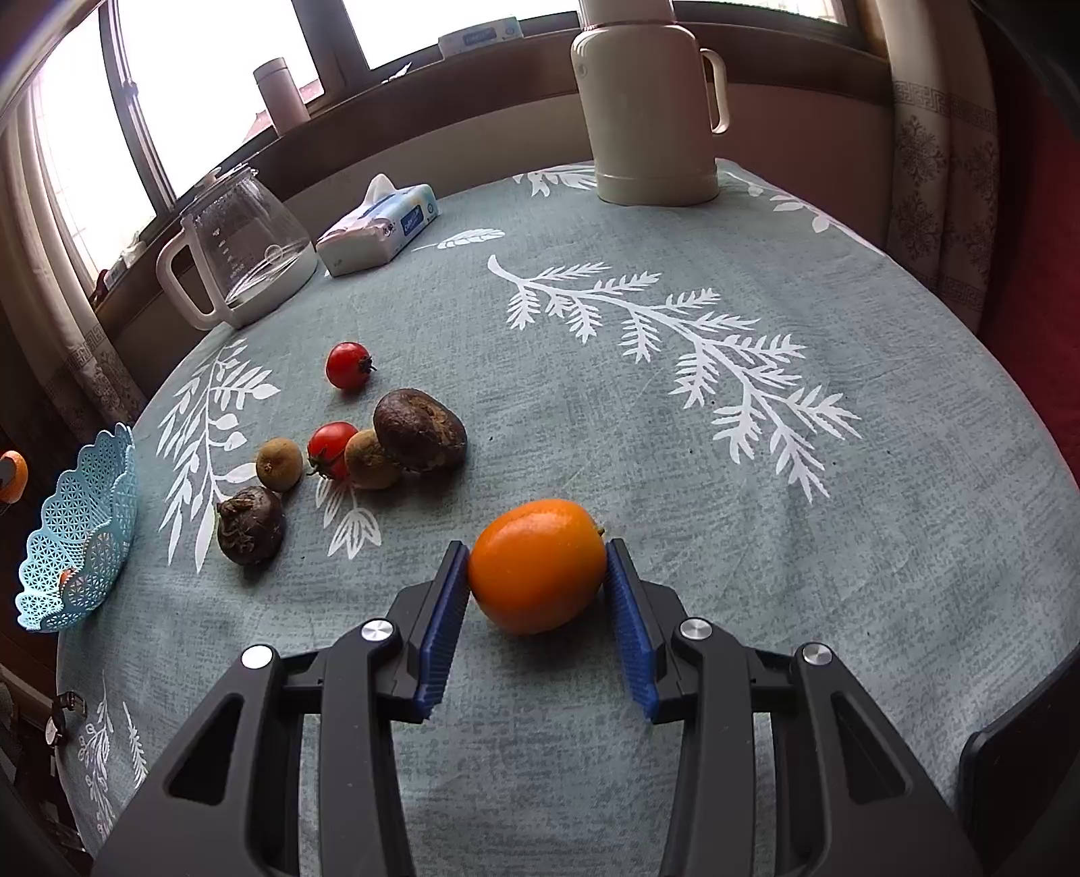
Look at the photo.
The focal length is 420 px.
Starting at the large round orange @ <538, 564> in the picture, which direction, left or right, leads horizontally to the red cherry tomato @ <328, 442>?
(A) right (B) left
(B)

With only the camera's flash as light, would the dark brown wrinkled fruit @ <418, 430> receive less flash light than the large round orange @ <538, 564>?
(A) no (B) yes
(B)

If a horizontal line swept up the image from its bottom edge, which would it touch first, the dark brown wrinkled fruit @ <418, 430> or the large round orange @ <538, 564>?
(A) the dark brown wrinkled fruit (B) the large round orange
(B)

Which side of the large round orange @ <538, 564>, right or left from the camera's view, is nearer to the red cherry tomato @ <328, 442> for a hand to reach in?
(A) right (B) left
(B)

Printing this photo line by line beginning at the top, would the large round orange @ <538, 564> start printing later than the dark brown wrinkled fruit @ <418, 430>?
(A) yes (B) no
(A)

